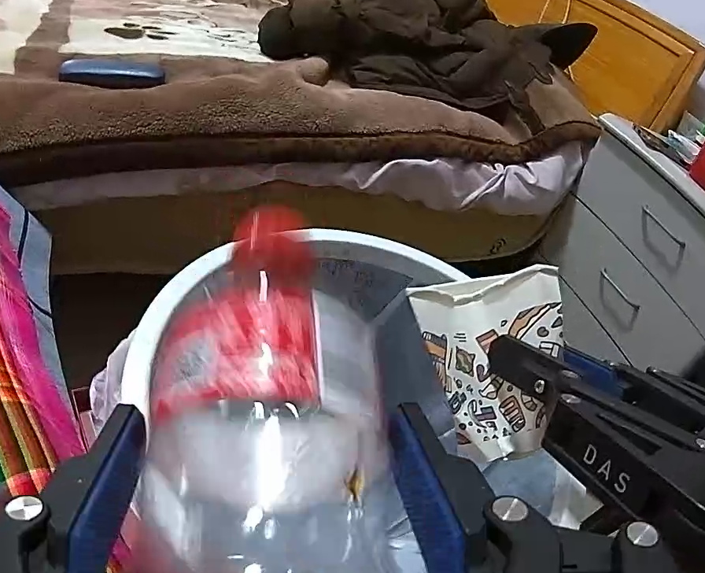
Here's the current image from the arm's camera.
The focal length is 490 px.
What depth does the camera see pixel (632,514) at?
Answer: The photo places pixel (632,514) at a depth of 10.6 centimeters.
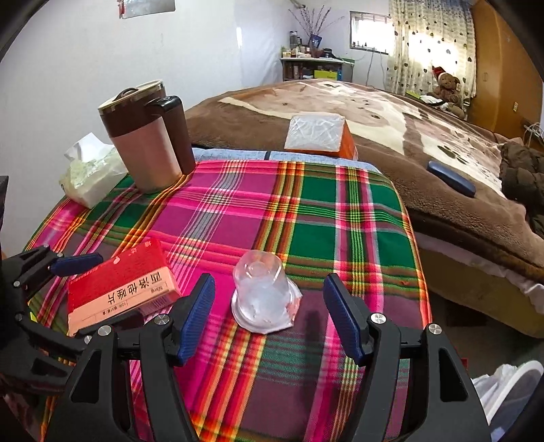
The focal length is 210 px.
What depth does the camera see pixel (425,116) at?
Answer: The photo places pixel (425,116) at a depth of 79.4 centimeters.
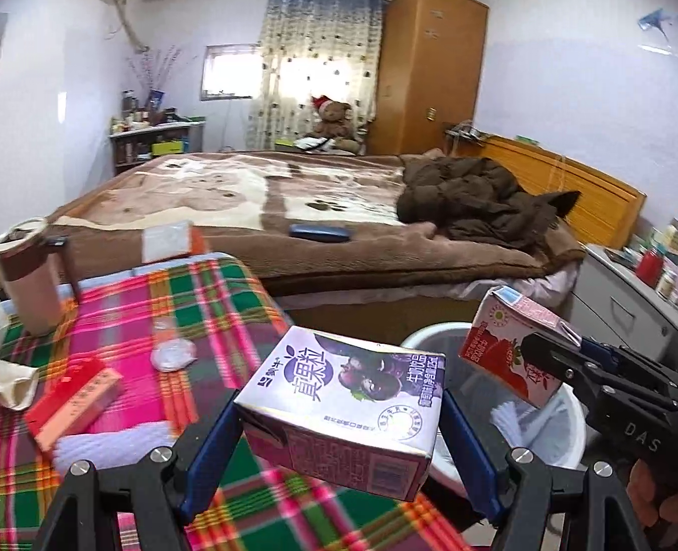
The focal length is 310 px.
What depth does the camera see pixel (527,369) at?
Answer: The photo places pixel (527,369) at a depth of 15.8 centimeters.
